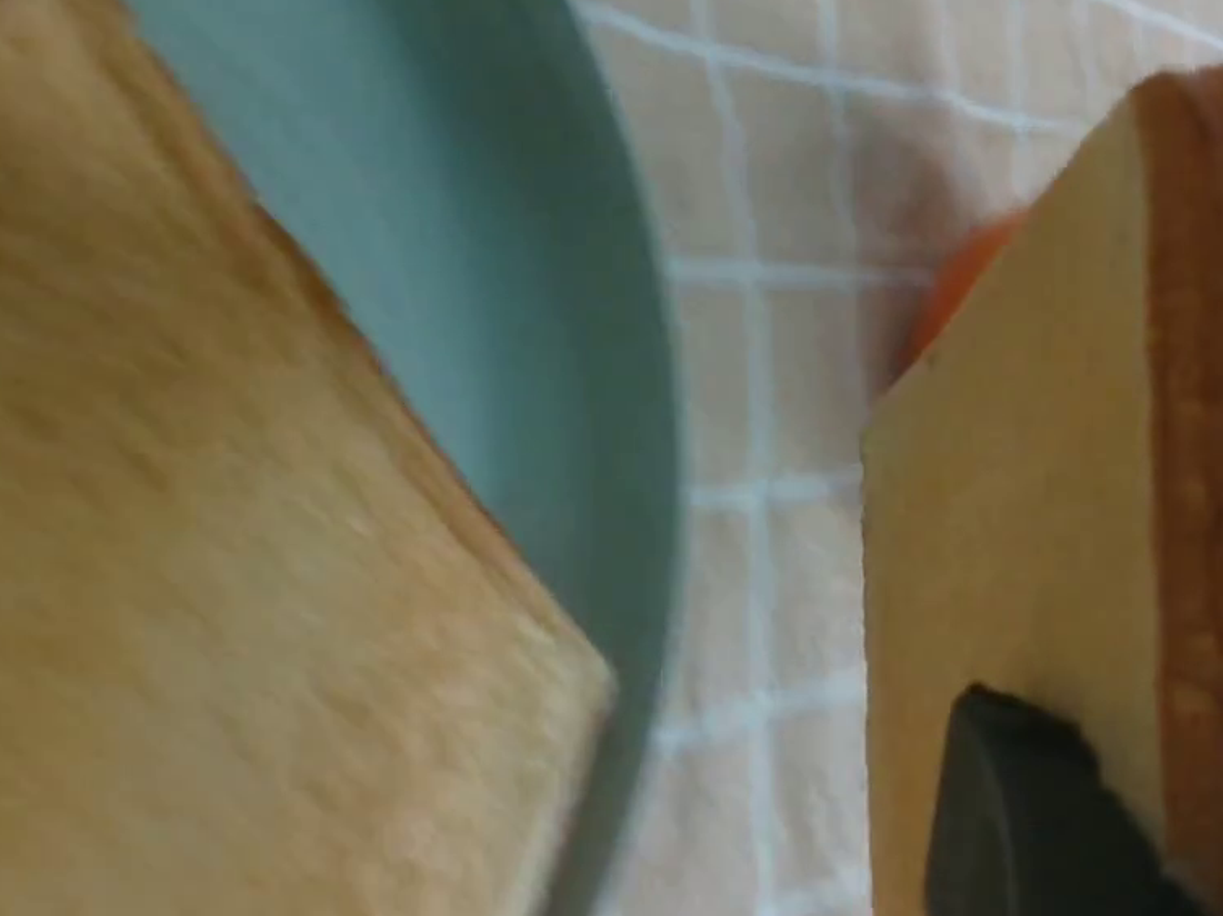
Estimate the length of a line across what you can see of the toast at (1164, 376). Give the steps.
Physical span ~ 5.1 cm
Edges: (1154, 77), (1182, 879)
Span in pixels = sqrt((1182 - 1154)**2 + (879 - 77)**2) = 802 px
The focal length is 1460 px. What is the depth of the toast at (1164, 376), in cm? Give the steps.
Depth = focal length * physical span / span in pixels = 1460 * 5.1 / 802 = 9.3 cm
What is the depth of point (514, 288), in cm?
23.0
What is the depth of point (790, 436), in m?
0.30
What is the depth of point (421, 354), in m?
0.22
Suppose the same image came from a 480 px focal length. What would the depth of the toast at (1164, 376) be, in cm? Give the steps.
Depth = focal length * physical span / span in pixels = 480 * 5.1 / 802 = 3.1 cm
